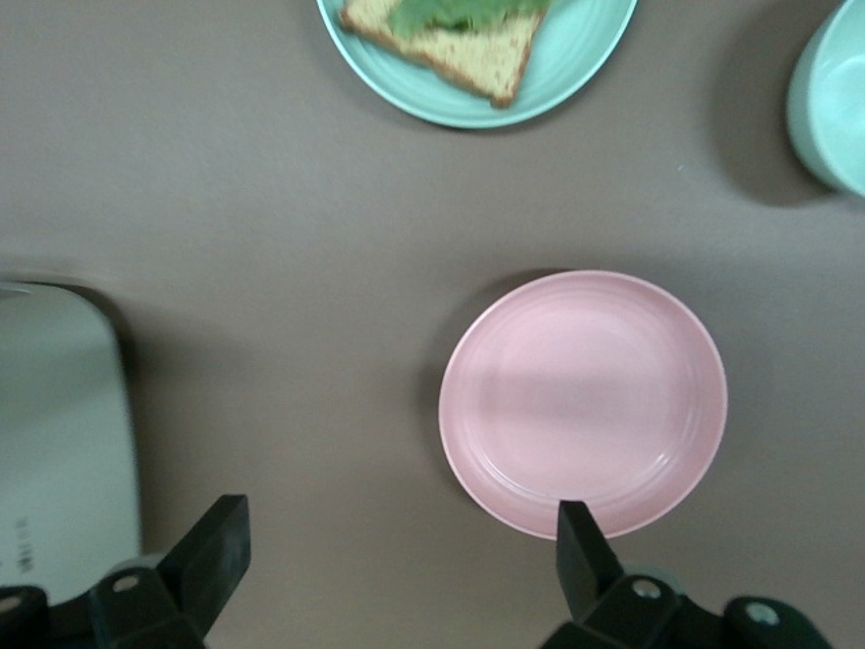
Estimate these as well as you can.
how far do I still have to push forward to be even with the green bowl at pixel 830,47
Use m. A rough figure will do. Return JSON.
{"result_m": 0.17}
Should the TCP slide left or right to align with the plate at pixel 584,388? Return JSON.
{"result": "right"}
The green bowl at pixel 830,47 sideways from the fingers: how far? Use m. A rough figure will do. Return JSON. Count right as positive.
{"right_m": 0.25}
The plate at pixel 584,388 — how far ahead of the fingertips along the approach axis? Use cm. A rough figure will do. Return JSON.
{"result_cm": 22}
